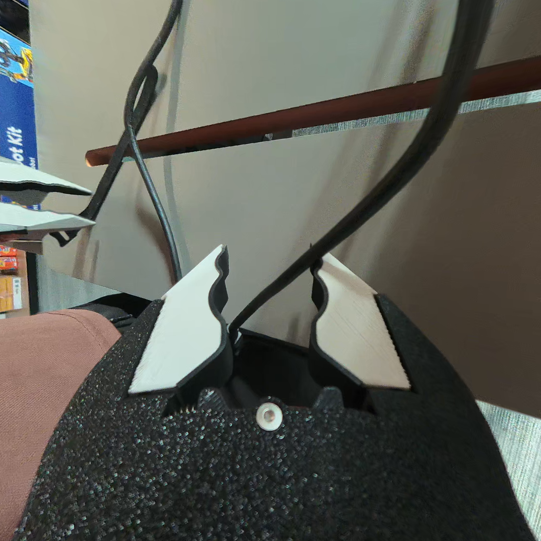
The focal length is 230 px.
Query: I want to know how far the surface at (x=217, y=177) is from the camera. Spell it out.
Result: Two hundred six millimetres.
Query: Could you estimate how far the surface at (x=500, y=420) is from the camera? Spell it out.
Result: Six hundred seventy-two millimetres.
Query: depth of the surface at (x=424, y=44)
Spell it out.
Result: One hundred twenty-nine millimetres.
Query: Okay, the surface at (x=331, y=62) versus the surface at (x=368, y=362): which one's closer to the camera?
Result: The surface at (x=368, y=362).
